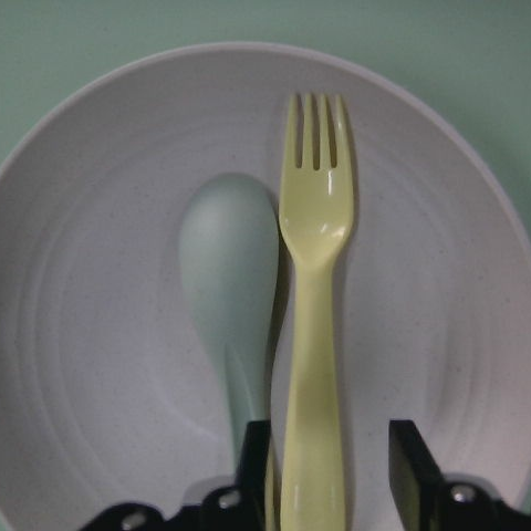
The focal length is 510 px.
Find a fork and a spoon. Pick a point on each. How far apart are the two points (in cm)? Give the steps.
Fork: pixel (316, 199), depth ~ 17.6 cm
Spoon: pixel (228, 248), depth ~ 17.2 cm
Difference in the image plane ~ 3.4 cm
Depth difference = 17.6 - 17.2 = 0.4 cm
Distance = sqrt(difference in the image plane**2 + depth difference**2) = sqrt(3.4**2 + 0.4**2) = 3.4 cm
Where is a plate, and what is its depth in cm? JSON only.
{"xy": [87, 404], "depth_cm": 19.7}
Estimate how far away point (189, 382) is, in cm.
19.0
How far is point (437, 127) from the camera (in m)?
0.150
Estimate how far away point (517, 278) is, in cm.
15.2
